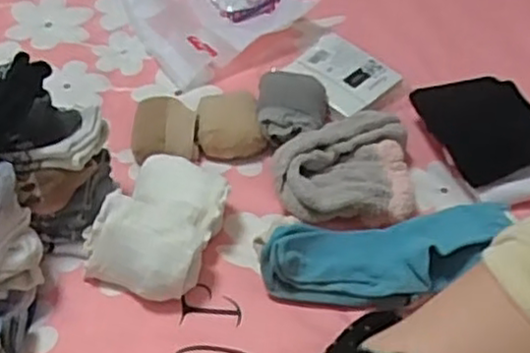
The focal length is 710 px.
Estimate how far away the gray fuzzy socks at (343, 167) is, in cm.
65.1
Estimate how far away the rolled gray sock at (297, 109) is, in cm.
69.7
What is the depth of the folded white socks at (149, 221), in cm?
60.7
